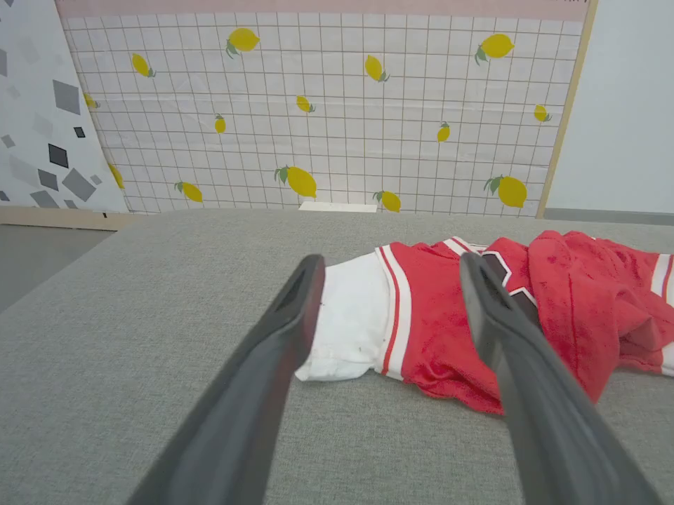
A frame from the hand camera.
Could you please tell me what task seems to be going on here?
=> The gripper seems to be getting ready to pick up or fold a piece of clothing.
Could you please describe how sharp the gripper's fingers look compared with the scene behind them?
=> The gripper's fingers look blurry, while the scene behind them is fairly sharp.
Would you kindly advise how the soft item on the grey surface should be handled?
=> Pinch an edge and lift gently.
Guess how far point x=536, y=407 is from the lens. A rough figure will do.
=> approximately 0.06m
